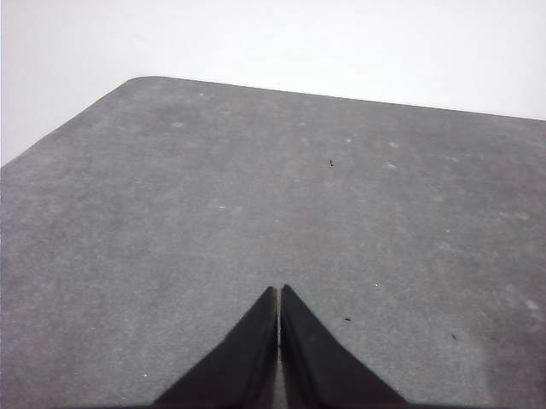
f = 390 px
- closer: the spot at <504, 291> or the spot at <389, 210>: The spot at <504, 291>
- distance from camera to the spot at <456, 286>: 0.310 metres
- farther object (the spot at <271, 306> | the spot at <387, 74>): The spot at <387, 74>
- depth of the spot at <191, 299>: 0.273 metres
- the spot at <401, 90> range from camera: 0.694 metres
